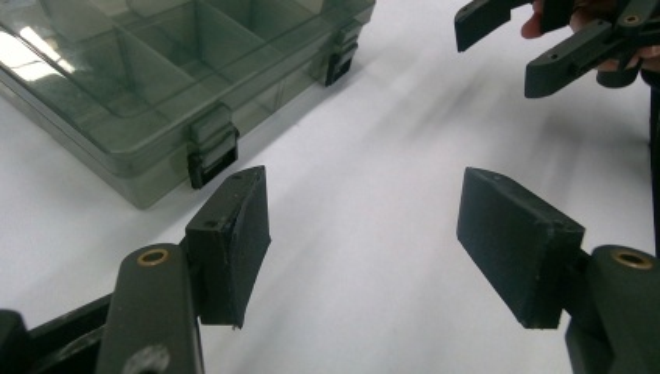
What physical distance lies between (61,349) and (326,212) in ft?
0.43

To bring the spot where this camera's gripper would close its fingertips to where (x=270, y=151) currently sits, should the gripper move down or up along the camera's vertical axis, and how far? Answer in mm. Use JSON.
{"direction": "up", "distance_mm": 22}

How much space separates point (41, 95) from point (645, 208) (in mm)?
386

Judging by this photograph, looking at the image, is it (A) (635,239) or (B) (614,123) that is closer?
(A) (635,239)

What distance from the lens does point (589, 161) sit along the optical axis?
0.28m

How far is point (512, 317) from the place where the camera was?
17.8cm

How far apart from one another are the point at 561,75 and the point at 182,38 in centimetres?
20.3

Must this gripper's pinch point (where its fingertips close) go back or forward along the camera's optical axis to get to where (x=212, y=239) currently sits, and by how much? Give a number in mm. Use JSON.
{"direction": "back", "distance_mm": 40}

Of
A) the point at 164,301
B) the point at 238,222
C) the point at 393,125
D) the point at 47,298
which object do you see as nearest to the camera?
the point at 164,301

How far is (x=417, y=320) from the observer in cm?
16.3

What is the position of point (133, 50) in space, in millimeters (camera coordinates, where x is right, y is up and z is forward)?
(-94, 65, 160)

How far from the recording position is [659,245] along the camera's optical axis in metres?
0.24

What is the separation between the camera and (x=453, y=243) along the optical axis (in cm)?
19.4

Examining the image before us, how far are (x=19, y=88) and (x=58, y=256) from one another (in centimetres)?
6.7

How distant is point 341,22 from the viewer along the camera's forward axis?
20.5 cm

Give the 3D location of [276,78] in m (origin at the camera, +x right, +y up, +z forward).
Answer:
(-0.028, 0.056, 0.176)

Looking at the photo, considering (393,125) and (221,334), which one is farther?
(393,125)

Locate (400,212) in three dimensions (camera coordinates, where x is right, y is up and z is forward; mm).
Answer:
(41, -15, 195)

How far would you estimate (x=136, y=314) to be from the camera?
0.179 feet

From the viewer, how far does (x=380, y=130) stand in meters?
0.23

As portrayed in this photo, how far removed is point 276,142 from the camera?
19.9 cm

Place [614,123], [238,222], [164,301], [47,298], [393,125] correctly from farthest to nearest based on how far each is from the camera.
[614,123]
[393,125]
[47,298]
[238,222]
[164,301]

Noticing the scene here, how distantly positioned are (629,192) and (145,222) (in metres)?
0.34

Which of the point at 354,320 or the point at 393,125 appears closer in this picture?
the point at 354,320

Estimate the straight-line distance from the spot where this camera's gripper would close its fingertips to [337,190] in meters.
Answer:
0.08

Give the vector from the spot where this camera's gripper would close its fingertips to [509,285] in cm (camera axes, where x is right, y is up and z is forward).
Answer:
(3.5, -2.2, -2.9)

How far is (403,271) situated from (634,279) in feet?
0.39
